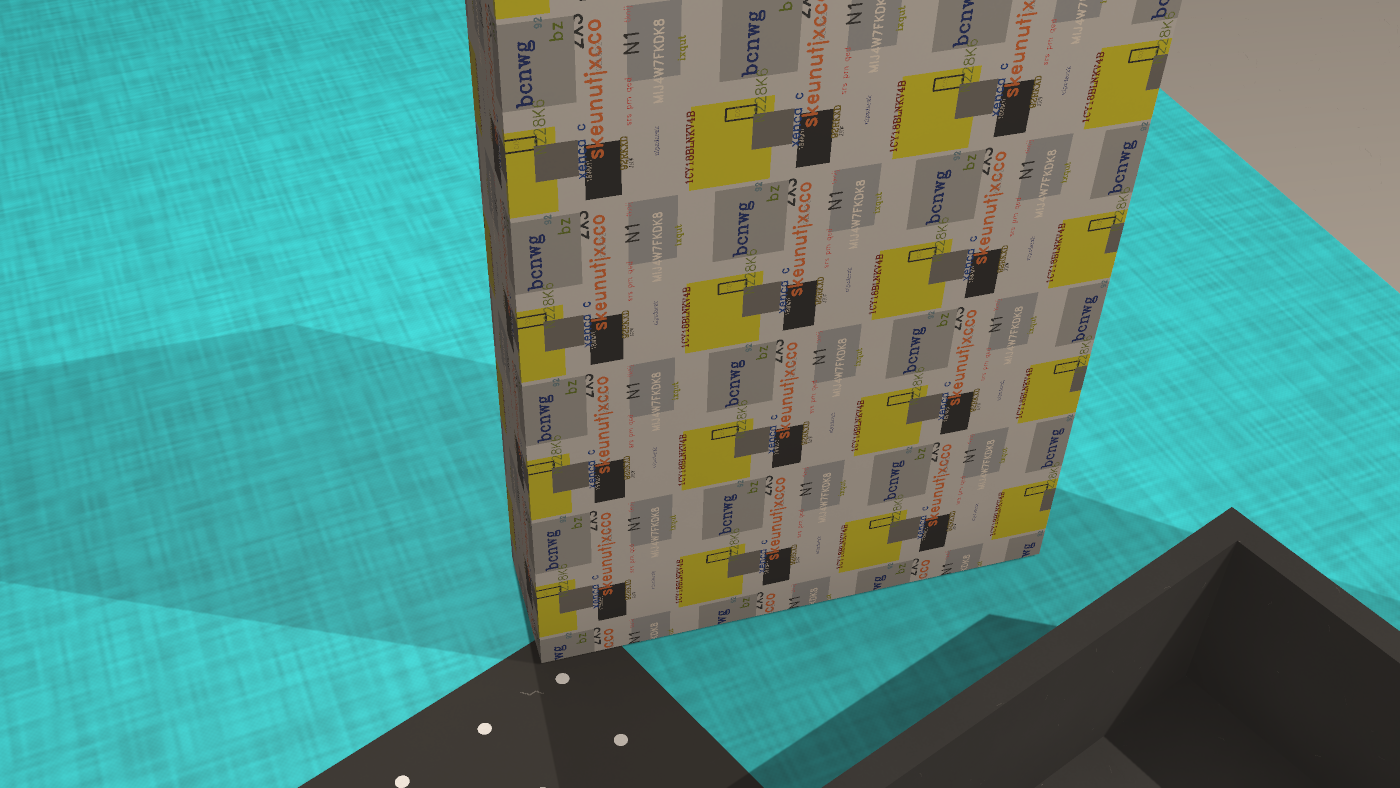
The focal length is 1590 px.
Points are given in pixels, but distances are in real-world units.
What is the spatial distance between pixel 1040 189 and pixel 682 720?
218 mm

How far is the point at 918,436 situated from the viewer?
1.785 feet

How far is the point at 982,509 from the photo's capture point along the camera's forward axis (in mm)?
582

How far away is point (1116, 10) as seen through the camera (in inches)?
17.53

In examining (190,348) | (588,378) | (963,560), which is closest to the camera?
(588,378)

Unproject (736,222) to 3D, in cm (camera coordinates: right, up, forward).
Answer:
(1.0, 4.9, 45.7)

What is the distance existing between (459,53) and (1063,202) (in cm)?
46.5

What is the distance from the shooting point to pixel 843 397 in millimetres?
520

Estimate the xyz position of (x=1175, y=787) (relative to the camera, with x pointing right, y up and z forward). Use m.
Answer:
(0.159, -0.132, 0.534)

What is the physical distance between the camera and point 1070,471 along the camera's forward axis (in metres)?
0.646

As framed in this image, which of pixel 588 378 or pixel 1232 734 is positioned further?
pixel 1232 734

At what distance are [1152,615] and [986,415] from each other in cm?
8.7

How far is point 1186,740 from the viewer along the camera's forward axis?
548mm

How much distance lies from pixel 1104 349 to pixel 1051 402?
0.527 feet

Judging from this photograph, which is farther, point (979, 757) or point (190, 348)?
point (190, 348)

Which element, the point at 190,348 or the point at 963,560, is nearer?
the point at 963,560

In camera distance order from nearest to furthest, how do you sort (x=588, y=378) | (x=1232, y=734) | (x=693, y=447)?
(x=588, y=378), (x=693, y=447), (x=1232, y=734)

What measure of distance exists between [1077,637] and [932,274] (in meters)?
0.120

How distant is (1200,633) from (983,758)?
4.44 inches

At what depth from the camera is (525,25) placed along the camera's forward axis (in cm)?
39.5

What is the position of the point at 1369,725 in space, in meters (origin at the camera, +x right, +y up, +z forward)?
(0.212, -0.105, 0.505)

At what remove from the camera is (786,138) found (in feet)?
1.450

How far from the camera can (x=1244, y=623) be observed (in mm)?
533
